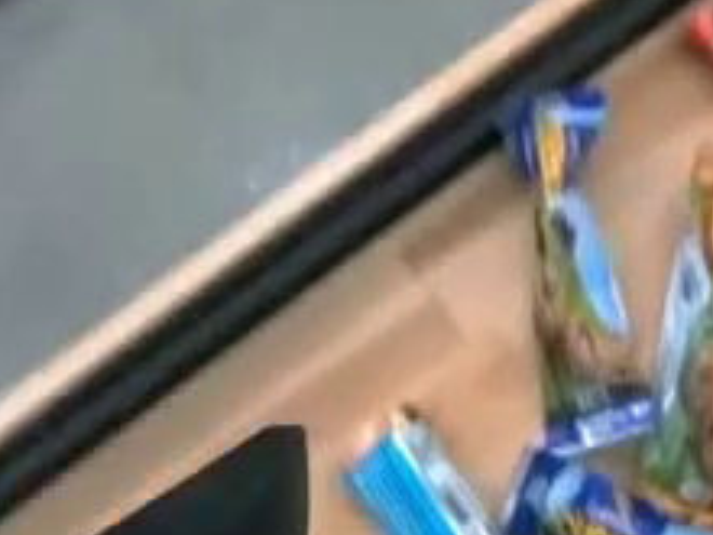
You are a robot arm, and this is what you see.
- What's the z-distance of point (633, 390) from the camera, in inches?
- 14 in
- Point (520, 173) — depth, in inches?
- 15 in
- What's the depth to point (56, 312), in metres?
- 1.42 m
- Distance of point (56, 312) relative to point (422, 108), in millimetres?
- 1101 mm
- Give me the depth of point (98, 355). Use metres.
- 0.40 m
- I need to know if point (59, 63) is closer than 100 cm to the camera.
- no
